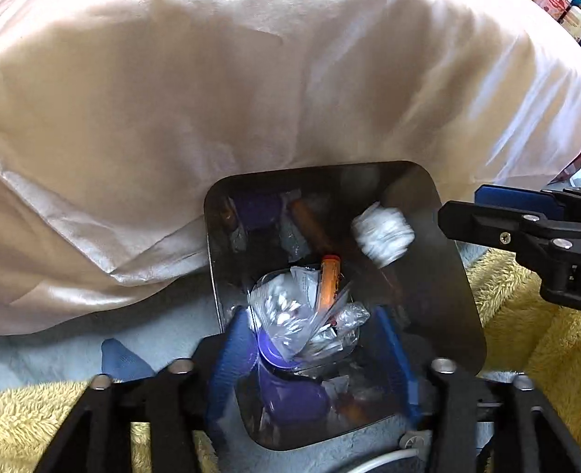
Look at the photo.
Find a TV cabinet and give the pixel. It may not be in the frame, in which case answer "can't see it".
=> can't see it
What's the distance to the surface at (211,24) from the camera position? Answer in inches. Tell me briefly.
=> Looks like 3.1 in.
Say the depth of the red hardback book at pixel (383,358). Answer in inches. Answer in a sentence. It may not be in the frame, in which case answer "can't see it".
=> can't see it
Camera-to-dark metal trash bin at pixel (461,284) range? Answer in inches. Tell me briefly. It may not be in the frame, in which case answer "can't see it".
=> 8.1 in.
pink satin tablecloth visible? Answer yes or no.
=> yes
